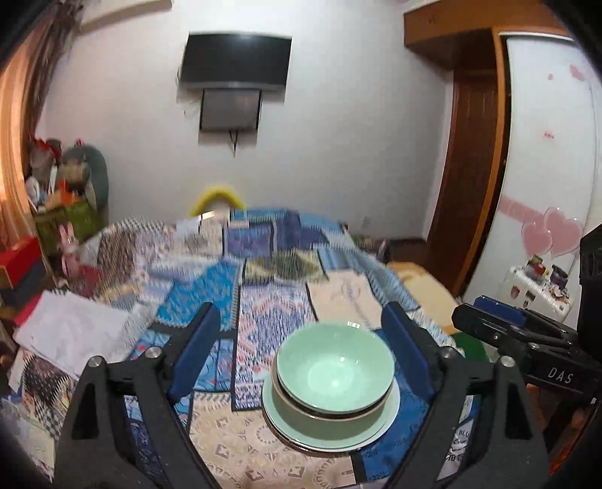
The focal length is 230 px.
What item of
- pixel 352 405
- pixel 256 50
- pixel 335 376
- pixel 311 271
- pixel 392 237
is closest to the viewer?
pixel 352 405

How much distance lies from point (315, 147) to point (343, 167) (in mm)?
290

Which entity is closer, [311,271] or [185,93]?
[311,271]

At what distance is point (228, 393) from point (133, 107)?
175.9 cm

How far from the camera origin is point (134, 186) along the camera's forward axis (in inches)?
51.62

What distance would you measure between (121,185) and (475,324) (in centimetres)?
189.3

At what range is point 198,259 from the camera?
26.56 inches

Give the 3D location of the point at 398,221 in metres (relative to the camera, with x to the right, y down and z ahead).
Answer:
(0.979, -0.221, 2.196)

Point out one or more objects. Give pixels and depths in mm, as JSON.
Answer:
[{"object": "darker bowl", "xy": [300, 405], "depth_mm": 204}, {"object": "pale green bowl", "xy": [335, 367], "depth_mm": 288}, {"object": "bed", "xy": [263, 263], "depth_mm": 652}]

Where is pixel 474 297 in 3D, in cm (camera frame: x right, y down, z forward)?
(112.2, 35.4, 116.2)

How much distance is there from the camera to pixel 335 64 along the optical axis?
136.4 cm

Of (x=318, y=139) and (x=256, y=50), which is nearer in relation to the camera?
(x=256, y=50)

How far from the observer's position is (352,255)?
0.77 m

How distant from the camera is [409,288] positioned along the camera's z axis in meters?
0.54

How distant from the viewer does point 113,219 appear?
1330 millimetres

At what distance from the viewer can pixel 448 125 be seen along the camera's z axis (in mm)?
1817

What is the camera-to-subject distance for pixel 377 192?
196.7 centimetres

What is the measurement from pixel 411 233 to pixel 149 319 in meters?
2.46
